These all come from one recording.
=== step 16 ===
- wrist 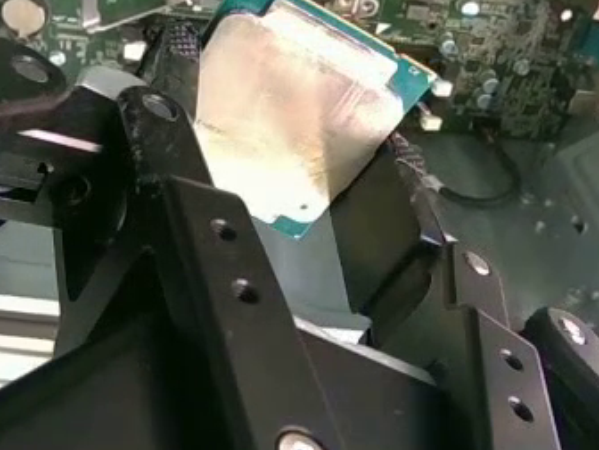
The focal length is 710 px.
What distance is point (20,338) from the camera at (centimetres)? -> Along the camera's viewing axis, point (20,338) is 24.3 cm out.
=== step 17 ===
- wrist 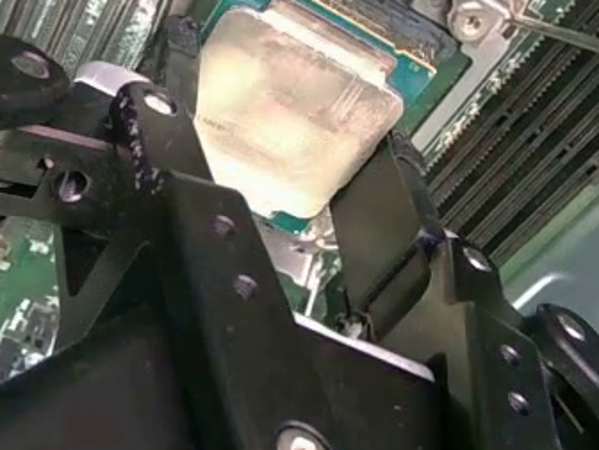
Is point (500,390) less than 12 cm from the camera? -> yes
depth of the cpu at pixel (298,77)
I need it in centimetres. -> The camera's distance to the cpu at pixel (298,77) comes out to 13.8 cm.
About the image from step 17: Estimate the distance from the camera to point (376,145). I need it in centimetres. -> Point (376,145) lies at roughly 15.2 cm from the camera.
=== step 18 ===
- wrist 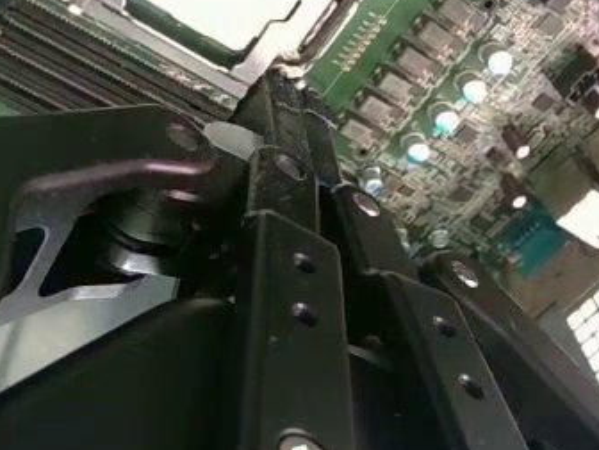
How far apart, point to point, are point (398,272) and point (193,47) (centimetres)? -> Taking depth into account, point (398,272) and point (193,47) are 13.9 cm apart.
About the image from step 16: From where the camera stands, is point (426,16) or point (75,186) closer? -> Of point (426,16) and point (75,186), the camera is closer to point (75,186).
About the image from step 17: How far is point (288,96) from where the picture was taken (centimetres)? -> From the lens, point (288,96) is about 14.1 cm away.
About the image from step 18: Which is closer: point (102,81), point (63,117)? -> Weighing point (102,81) against point (63,117) for camera distance, the nearer is point (63,117).
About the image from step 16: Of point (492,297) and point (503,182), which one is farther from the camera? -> Ranking point (503,182) and point (492,297) by depth, the farther comes out as point (503,182).
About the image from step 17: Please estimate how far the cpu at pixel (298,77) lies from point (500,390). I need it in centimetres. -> distance from the cpu at pixel (298,77) to point (500,390) is roughly 7.2 cm
